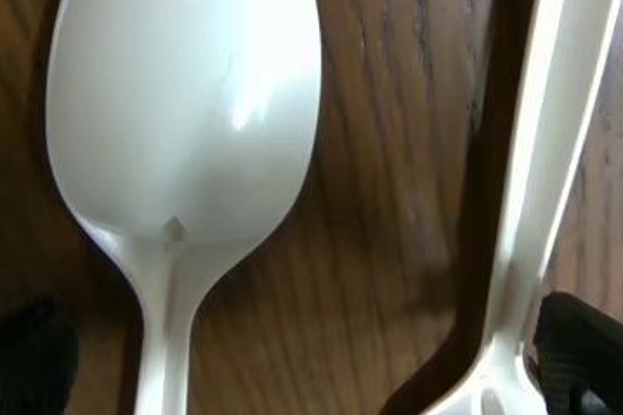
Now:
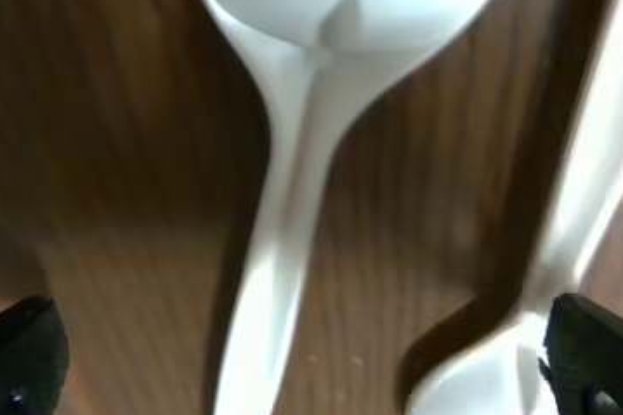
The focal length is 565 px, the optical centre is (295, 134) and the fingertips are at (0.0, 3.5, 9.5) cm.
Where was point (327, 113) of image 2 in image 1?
[186, 289]
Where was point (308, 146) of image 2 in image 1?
[174, 314]
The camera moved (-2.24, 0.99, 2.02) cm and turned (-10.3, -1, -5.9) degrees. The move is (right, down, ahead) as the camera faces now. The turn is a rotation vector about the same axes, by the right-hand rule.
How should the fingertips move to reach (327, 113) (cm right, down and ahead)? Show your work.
In image 1: (186, 289)
Lens distortion: small
With the camera's turn undone = (186, 289) rotated by (10.3, 1, 5.9) degrees = (190, 173)
Shift in x = 190 - 327 = -137 px
Pixels from centre = 190 - 295 = -105 px
Depth = (focal length * move right - pixels from centre * move ahead) / shift = (565 * (-2.24) - (-105) * 2.02) / (-137) = (-1265.6 - (-212.1)) / (-137) = -1053.5 / (-137) = 7.7 cm
Right of the camera = (x - centre x) * depth / focal length = (327 - 295) * 7.7 / 565 = 0.4 cm
Down from the camera = (y - centre y) * depth / focal length = (113 - 134) * 7.7 / 565 = -0.3 cm
From the fingertips = (right, down, depth) - fingertips = (0.4, -0.3, 7.7) - (0.0, 3.5, 9.5) = (0.4, -3.8, -1.8) cm
Between the fingers? no
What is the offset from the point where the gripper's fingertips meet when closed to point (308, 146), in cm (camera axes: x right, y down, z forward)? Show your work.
In image 1: (174, 314)
Lens distortion: small
With the camera's turn undone = (174, 314) rotated by (10.3, 1, 5.9) degrees = (177, 195)
Shift in x = 177 - 308 = -131 px
Pixels from centre = 177 - 295 = -118 px
Depth = (focal length * move right - pixels from centre * move ahead) / shift = (565 * (-2.24) - (-118) * 2.02) / (-131) = (-1265.6 - (-238.36)) / (-131) = -1027.24 / (-131) = 7.8 cm
Right of the camera = (x - centre x) * depth / focal length = (308 - 295) * 7.8 / 565 = 0.2 cm
Down from the camera = (y - centre y) * depth / focal length = (146 - 134) * 7.8 / 565 = 0.2 cm
From the fingertips = (right, down, depth) - fingertips = (0.2, 0.2, 7.8) - (0.0, 3.5, 9.5) = (0.2, -3.3, -1.7) cm
Between the fingers? no
